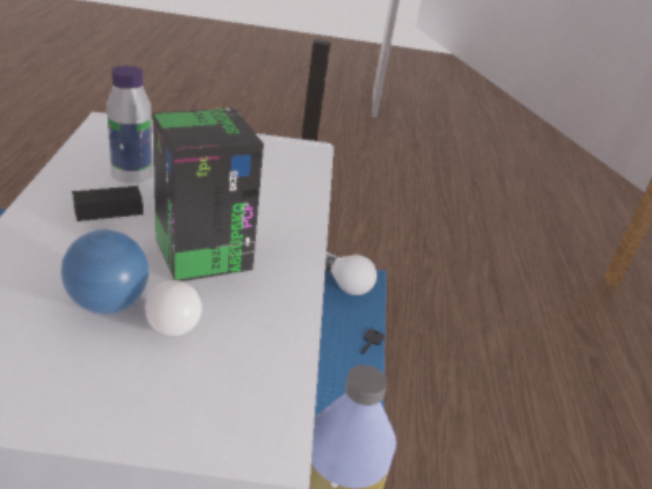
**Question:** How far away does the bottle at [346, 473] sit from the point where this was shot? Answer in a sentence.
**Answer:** It's roughly 0.49 m from the lens.

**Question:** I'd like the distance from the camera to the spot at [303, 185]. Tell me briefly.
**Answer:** 0.73 m.

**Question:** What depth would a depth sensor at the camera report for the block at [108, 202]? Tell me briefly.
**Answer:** Maybe 0.61 m.

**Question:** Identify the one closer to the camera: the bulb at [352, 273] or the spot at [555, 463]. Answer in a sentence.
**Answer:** The bulb at [352, 273] is the nearer one.

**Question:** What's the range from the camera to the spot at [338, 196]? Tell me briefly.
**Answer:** Looks like 2.91 m.

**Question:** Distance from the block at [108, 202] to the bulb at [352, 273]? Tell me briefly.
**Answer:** 0.38 m or so.

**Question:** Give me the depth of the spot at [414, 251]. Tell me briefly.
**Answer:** 2.61 m from the camera.

